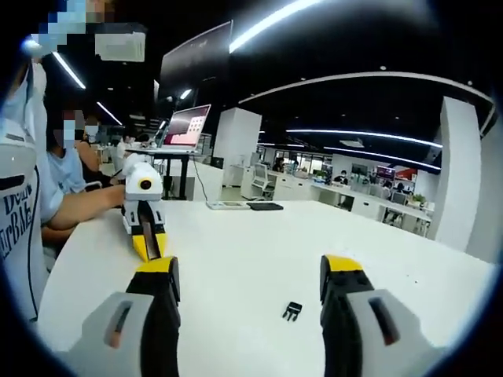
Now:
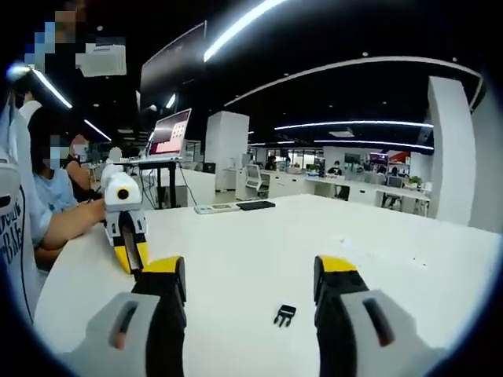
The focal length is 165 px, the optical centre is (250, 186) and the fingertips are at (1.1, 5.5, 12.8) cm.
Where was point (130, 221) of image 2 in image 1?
[148, 210]
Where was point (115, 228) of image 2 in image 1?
[134, 217]
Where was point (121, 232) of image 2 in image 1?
[140, 221]
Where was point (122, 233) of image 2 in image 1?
[141, 222]
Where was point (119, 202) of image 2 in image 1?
[141, 191]
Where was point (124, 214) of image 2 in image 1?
[143, 203]
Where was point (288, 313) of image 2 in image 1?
[295, 309]
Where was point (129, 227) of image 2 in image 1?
[147, 216]
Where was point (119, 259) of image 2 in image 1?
[136, 248]
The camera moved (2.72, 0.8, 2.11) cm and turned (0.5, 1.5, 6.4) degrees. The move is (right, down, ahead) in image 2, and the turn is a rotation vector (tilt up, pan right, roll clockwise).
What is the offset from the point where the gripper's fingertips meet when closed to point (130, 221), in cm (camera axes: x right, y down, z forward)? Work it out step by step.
Match in image 1: (148, 210)
Lens distortion: too large to triangulate
Depth ≈ 23.8 cm
Right of the camera ≈ -22.0 cm
Down from the camera ≈ 6.3 cm
Offset = (right, down, depth) - fingertips = (-22.0, 6.3, 23.8) - (1.1, 5.5, 12.8) = (-23.1, 0.8, 11.0) cm
Is that point where the fingertips would close? no
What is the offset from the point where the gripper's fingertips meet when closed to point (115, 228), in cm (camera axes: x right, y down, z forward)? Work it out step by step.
Match in image 1: (134, 217)
Lens distortion: too large to triangulate
Depth ≈ 20.6 cm
Right of the camera ≈ -23.1 cm
Down from the camera ≈ 7.3 cm
Offset = (right, down, depth) - fingertips = (-23.1, 7.3, 20.6) - (1.1, 5.5, 12.8) = (-24.2, 1.8, 7.8) cm
Is that point where the fingertips would close? no
